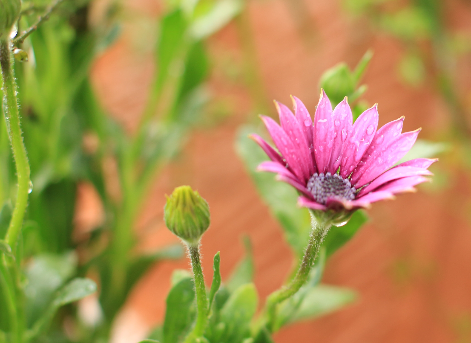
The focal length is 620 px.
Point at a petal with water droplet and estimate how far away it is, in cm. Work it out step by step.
Location: (323, 133)
Edges: (322, 89), (322, 172)
Size in the image = 172 − 89 = 83 px
Physical size ≈ 2.0 cm
Depth = focal length × physical size / size in the image = 620 × 2.0 / 83 = 14.9 cm
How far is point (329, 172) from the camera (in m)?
0.155
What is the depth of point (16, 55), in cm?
13.8
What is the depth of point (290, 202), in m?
0.208
